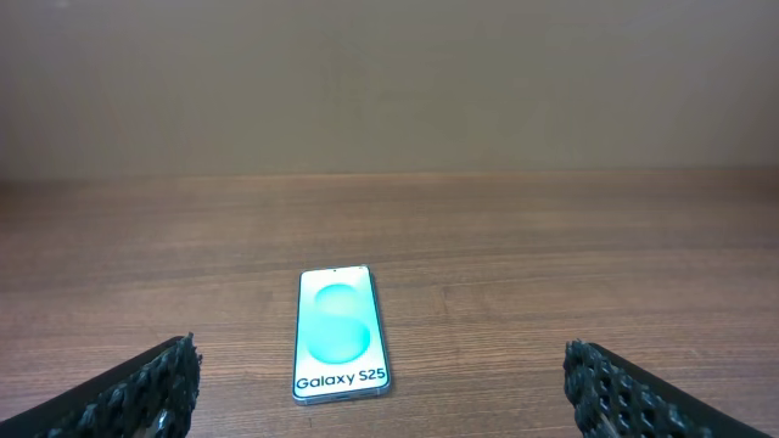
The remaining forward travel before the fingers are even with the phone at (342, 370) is 5 in.
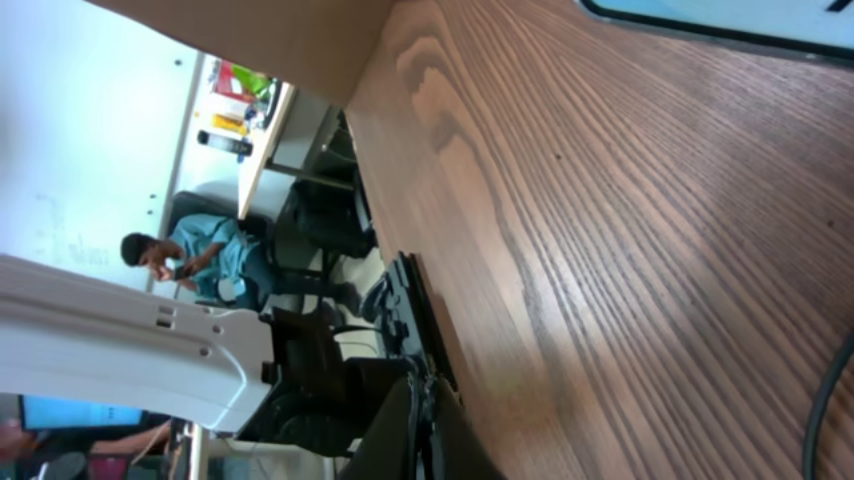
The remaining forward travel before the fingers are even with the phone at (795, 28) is 6 in.
